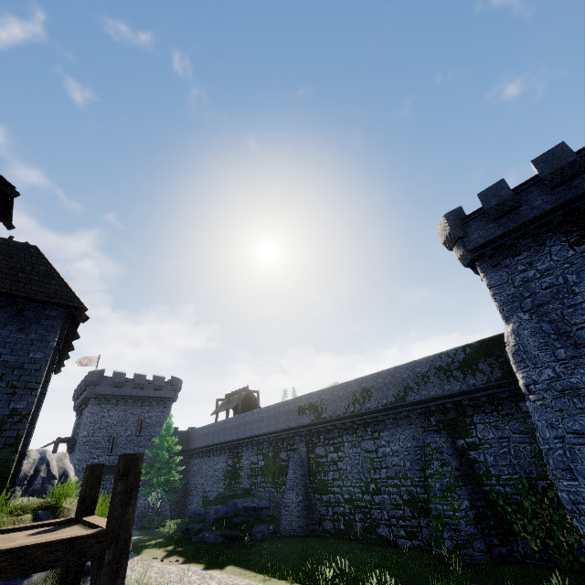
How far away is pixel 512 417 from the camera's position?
15586mm

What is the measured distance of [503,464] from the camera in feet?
50.4

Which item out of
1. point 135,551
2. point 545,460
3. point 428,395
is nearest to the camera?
point 545,460

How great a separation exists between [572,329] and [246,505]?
1003 inches

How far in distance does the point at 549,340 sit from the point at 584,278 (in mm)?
3034

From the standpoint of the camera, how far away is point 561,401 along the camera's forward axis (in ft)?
37.8

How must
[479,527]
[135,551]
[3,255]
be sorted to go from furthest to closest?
[135,551], [479,527], [3,255]

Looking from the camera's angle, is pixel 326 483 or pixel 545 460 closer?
pixel 545 460

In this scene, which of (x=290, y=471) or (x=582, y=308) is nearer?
(x=582, y=308)

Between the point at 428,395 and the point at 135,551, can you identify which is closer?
the point at 428,395

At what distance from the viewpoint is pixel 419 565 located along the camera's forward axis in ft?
46.8

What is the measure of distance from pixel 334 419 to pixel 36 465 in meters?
18.6

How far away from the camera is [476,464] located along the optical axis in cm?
1620

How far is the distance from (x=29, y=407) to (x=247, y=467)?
27.8 metres

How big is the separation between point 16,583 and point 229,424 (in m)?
31.5

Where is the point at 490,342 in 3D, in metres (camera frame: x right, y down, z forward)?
(11.40, 2.87, 16.84)

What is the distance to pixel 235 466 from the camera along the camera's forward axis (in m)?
33.2

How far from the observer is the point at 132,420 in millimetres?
37750

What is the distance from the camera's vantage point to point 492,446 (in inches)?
626

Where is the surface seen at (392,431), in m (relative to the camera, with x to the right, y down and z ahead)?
(6.96, 9.70, 20.34)

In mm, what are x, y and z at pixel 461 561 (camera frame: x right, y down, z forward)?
(8054, 12856, 13969)

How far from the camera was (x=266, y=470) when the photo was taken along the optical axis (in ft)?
95.5

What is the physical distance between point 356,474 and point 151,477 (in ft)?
73.4
